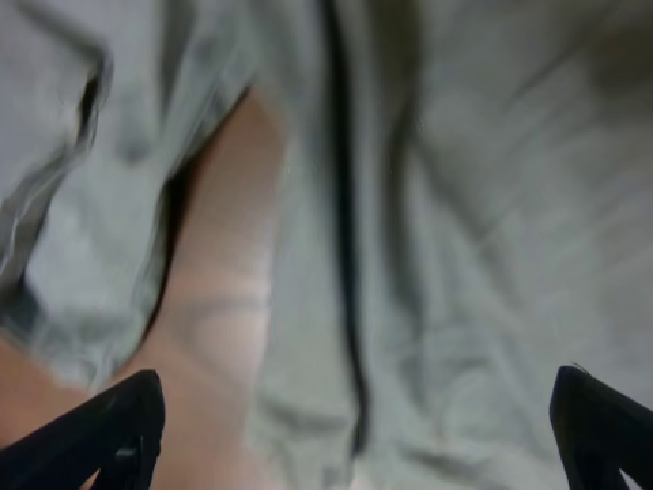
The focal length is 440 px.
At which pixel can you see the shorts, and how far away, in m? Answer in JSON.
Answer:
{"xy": [535, 204], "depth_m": 0.186}

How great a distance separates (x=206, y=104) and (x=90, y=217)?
3.84 inches

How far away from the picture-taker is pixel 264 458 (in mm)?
262

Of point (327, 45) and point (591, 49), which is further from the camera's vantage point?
point (327, 45)

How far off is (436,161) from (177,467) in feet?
0.805

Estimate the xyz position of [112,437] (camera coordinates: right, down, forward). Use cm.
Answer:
(-3.7, 3.4, 8.0)

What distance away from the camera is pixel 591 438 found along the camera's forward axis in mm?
76

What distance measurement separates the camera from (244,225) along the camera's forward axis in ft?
0.751

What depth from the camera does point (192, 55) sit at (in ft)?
0.705

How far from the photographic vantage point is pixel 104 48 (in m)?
0.228

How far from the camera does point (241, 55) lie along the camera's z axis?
0.683ft

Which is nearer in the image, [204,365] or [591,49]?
[591,49]

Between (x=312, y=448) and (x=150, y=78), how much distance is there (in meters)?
0.214

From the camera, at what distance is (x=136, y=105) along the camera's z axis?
0.746 ft

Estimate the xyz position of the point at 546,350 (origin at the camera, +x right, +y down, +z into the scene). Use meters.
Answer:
(0.103, 0.049, 0.200)

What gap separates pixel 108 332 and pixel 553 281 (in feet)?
0.808

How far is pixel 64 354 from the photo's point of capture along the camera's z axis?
0.283m

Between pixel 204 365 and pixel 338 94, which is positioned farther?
pixel 204 365
